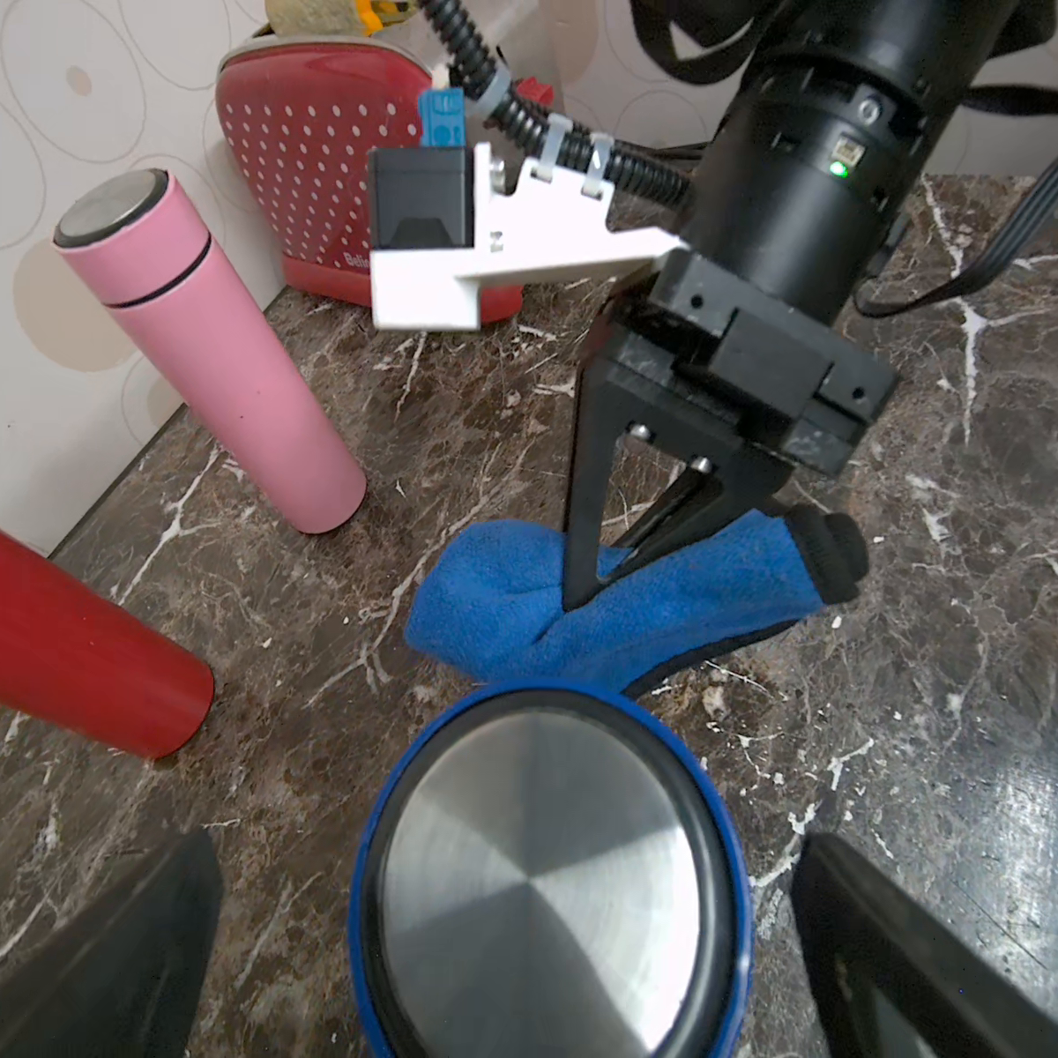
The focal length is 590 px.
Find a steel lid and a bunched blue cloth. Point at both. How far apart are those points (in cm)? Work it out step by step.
Steel lid: at (543, 881), depth ≈ 9.1 cm
Bunched blue cloth: at (532, 603), depth ≈ 20.0 cm
Gap across the image ≈ 2.7 cm
Depth gap = 20.0 - 9.1 = 10.9 cm
Distance = sqrt(gap across the image^2 + depth gap^2) = sqrt(2.7^2 + 10.9^2) = 11.2 cm
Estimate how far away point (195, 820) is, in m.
0.346
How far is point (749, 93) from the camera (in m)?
0.164
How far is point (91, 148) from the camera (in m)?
0.488
